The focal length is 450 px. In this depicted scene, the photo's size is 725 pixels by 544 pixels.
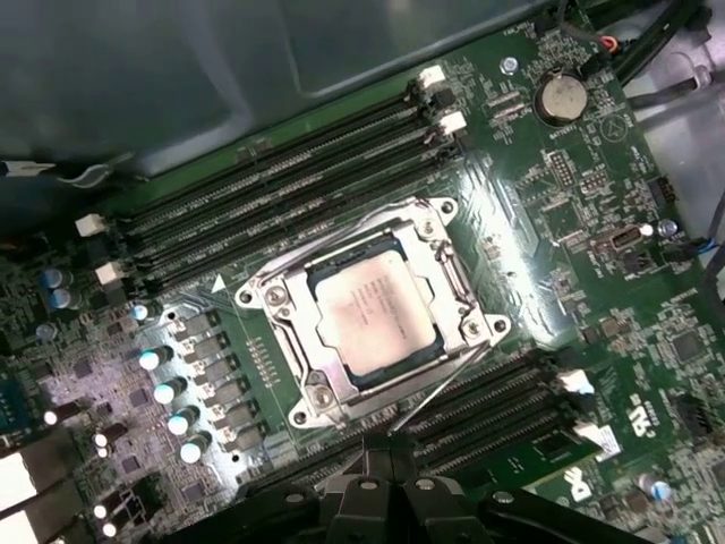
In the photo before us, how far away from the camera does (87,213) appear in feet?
0.619

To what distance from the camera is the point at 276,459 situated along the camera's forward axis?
0.621 ft

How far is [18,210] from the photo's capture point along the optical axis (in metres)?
0.168

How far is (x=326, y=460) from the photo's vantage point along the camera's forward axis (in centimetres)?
18.8

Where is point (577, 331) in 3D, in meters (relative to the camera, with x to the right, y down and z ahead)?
(0.095, 0.024, 0.196)

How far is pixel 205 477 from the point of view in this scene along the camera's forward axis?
0.188 m

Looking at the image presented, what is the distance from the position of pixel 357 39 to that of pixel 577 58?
0.107 meters

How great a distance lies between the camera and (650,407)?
19.7 cm

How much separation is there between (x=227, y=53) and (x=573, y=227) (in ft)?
0.509

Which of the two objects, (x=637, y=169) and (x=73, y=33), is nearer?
(x=73, y=33)

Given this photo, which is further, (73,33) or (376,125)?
(376,125)

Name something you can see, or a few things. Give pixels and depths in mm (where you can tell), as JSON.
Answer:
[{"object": "cpu cover", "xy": [453, 285], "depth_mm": 189}, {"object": "thin wire locking lever", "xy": [448, 380]}]

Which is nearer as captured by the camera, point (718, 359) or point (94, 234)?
point (94, 234)

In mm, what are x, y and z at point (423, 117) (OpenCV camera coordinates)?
(26, -66, 187)

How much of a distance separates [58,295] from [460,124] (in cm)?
17.5

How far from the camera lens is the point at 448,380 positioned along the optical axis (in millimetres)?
191

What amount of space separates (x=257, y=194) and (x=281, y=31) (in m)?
0.069

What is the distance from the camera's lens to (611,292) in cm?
19.7
